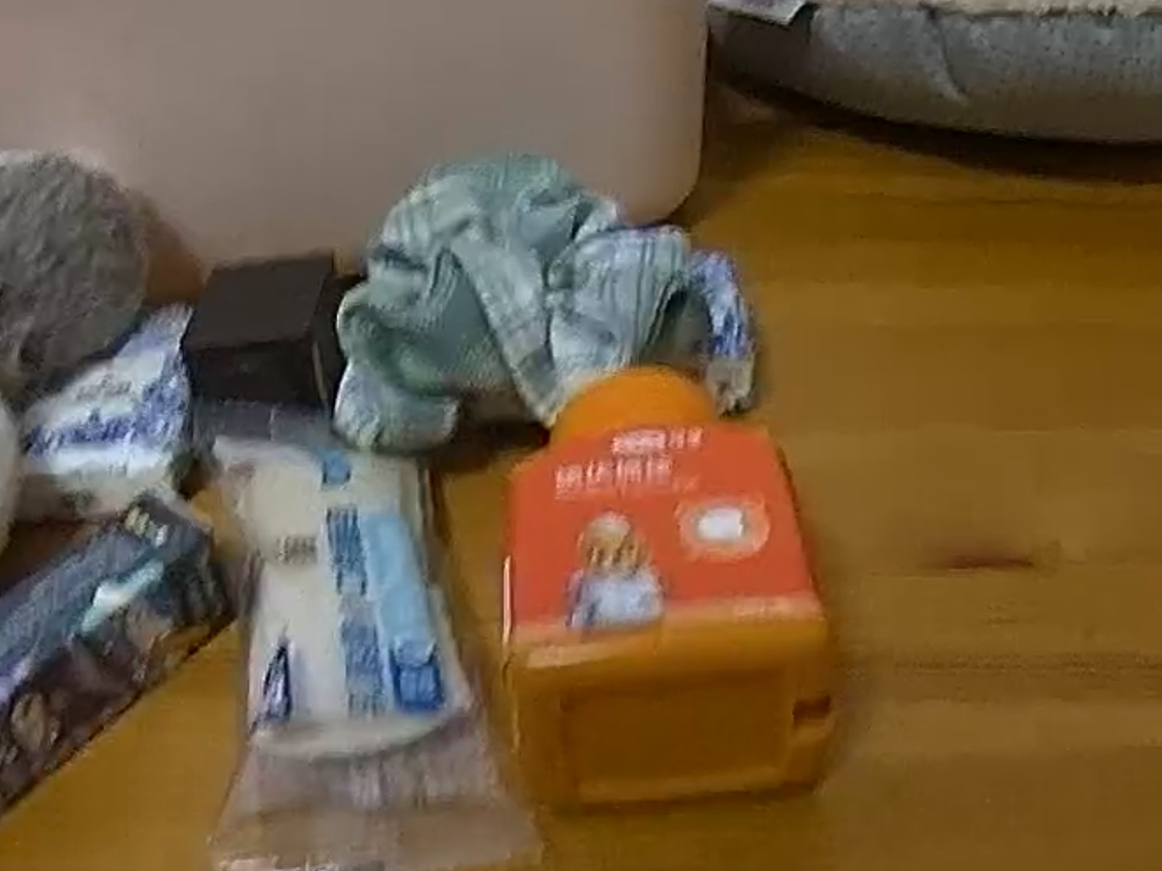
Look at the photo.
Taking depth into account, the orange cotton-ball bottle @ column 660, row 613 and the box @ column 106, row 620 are 4 inches apart.
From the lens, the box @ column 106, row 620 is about 9 inches away.
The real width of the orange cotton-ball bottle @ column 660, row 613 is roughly 2 inches.
